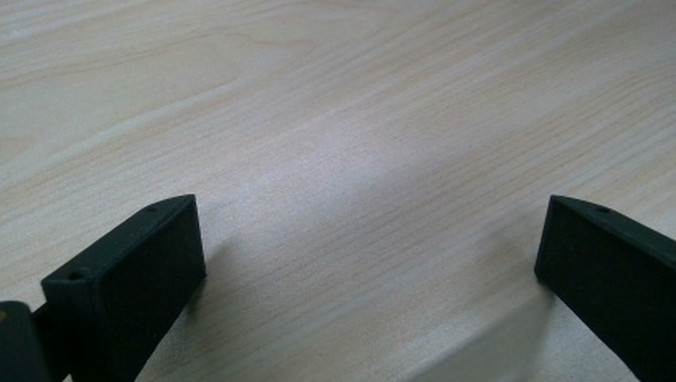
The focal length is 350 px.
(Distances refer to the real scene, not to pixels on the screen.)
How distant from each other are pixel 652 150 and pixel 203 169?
173 millimetres

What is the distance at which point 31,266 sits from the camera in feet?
0.36

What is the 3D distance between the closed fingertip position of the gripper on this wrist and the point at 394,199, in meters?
0.01

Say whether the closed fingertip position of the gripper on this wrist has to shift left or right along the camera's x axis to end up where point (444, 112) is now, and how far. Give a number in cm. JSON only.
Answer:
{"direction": "right", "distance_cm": 3.3}

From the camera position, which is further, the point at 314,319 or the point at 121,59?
the point at 121,59

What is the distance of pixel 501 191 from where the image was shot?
124 millimetres

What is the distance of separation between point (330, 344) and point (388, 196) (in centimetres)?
5.2

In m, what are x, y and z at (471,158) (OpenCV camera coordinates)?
(0.050, -0.012, 0.129)

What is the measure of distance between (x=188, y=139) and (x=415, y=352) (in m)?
0.11

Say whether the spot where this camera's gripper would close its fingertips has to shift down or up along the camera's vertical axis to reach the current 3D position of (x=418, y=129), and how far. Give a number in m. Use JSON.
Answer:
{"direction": "up", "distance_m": 0.032}

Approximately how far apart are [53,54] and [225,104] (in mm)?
85

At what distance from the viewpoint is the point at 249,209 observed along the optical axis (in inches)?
4.72

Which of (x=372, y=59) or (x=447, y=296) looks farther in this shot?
(x=372, y=59)

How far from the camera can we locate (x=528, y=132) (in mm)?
136

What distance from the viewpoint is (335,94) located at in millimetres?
144

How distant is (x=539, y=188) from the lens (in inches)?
4.89

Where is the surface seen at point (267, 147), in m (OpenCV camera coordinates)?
(-0.027, -0.017, 0.131)

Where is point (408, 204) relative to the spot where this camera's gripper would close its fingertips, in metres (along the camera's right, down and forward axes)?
(0.015, -0.003, 0.007)

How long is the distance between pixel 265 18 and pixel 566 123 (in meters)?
0.14

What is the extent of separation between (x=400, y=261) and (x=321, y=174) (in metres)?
0.04

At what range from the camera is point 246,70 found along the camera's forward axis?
0.15 m

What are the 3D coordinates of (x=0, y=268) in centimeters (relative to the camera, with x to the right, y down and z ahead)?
(-10.7, 2.4, 10.9)

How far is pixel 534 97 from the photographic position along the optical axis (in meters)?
0.14

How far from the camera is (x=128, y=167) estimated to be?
126mm
